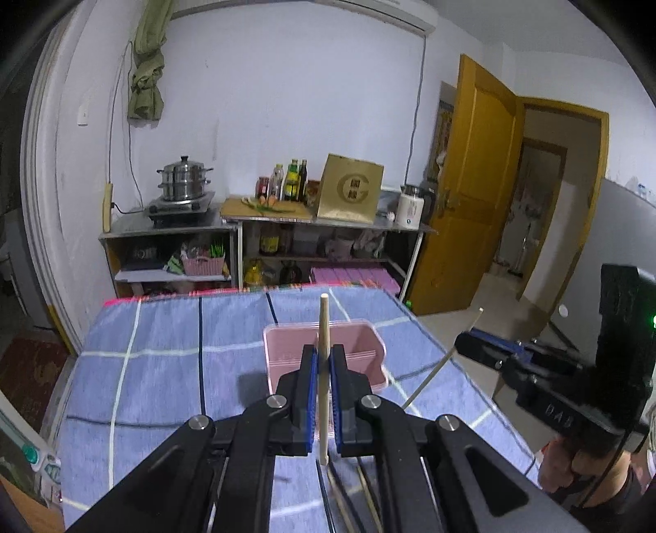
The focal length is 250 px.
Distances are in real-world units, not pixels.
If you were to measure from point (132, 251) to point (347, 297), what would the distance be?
1204mm

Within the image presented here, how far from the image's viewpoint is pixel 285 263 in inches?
65.07

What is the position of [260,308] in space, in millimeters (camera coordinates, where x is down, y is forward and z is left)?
(50, 550, 144)

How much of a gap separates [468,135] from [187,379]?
1.776m

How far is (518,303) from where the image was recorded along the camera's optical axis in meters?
2.382

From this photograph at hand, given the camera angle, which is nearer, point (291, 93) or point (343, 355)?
point (343, 355)

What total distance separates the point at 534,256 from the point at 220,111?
339.2cm

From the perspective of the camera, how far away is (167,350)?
399 millimetres

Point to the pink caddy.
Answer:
[361,349]

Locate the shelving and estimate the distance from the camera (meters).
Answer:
(328,223), 1.182 meters

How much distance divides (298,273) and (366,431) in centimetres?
164.9

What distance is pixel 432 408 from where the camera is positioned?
379mm

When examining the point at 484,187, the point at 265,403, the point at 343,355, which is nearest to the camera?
the point at 265,403

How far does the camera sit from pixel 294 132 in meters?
1.323

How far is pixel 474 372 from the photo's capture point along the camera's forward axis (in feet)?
4.545

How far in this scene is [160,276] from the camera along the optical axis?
1105 mm

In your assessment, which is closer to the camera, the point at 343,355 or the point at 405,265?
the point at 343,355

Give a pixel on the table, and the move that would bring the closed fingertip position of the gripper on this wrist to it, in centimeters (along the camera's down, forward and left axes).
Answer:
[163,369], offset (11.1, 23.2, 28.6)

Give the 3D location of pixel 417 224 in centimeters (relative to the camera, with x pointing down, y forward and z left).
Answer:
(-35.5, 134.6, -53.1)

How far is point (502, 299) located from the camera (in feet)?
7.913
